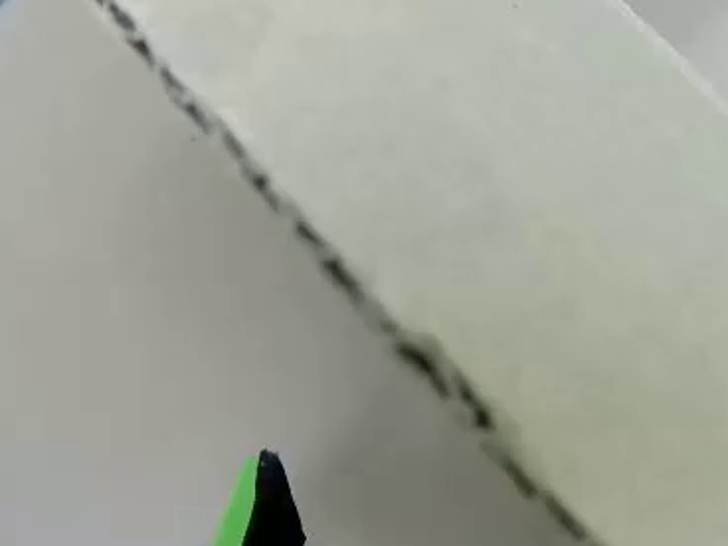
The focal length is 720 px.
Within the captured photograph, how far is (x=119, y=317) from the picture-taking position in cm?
29.1

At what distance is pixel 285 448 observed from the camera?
0.27 meters

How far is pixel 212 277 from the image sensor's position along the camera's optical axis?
27.8cm

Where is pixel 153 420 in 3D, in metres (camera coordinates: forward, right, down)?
(0.283, -0.087, 0.061)

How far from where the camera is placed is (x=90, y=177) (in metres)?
0.30

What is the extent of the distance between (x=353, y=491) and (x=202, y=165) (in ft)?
0.46

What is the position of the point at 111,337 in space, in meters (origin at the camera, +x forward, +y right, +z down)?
(0.291, -0.107, 0.028)

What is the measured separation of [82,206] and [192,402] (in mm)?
100

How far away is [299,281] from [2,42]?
21.0 cm

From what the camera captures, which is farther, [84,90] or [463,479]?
[84,90]

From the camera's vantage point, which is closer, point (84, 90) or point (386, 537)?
point (386, 537)

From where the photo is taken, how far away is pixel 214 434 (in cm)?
27.4

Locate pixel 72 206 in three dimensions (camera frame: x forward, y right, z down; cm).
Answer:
(30.2, -13.1, -2.8)

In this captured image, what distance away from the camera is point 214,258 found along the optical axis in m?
0.28

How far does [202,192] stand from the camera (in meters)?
0.28

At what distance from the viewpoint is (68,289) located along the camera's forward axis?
30.0 centimetres

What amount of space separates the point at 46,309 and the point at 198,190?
0.09 meters

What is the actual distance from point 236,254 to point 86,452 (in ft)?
0.37

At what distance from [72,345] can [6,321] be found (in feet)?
0.14

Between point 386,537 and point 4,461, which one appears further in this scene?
point 4,461

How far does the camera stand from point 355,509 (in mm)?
256
